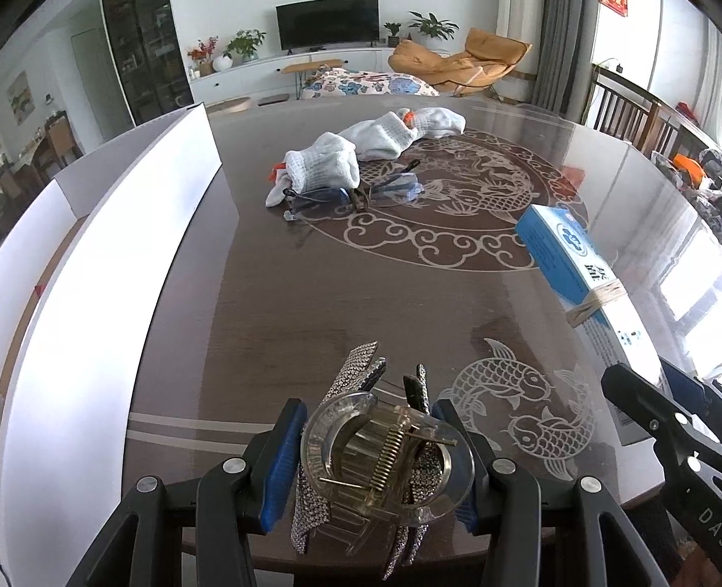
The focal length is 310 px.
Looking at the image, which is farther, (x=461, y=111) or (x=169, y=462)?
(x=461, y=111)

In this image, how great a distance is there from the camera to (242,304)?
227 millimetres

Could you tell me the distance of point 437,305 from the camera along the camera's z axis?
217 mm

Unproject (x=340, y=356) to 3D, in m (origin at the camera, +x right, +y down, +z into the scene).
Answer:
(-0.013, 0.041, 0.196)

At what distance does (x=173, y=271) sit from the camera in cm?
25.7

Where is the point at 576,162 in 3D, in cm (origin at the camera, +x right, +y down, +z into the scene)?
(35.6, -23.3, 39.2)

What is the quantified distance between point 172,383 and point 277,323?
9.2 centimetres

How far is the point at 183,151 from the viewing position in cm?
27.2

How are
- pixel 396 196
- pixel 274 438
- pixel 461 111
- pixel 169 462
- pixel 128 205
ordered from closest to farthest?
pixel 274 438 → pixel 169 462 → pixel 128 205 → pixel 396 196 → pixel 461 111

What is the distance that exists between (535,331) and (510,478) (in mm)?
159

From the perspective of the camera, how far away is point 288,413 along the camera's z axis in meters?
0.10

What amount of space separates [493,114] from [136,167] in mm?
605

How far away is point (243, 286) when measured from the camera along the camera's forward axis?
9.40 inches

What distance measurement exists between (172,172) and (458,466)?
335mm

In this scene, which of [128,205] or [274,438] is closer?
[274,438]

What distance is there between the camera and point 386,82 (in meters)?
0.79

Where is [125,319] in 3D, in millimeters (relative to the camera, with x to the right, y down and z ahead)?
(-177, 14, 182)

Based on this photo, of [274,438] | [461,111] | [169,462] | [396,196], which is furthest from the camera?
[461,111]

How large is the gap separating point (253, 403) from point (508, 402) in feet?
0.53

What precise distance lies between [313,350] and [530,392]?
5.79 inches

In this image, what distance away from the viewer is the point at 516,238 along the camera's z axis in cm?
26.3

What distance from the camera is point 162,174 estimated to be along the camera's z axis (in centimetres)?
23.6

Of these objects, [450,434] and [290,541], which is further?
[290,541]
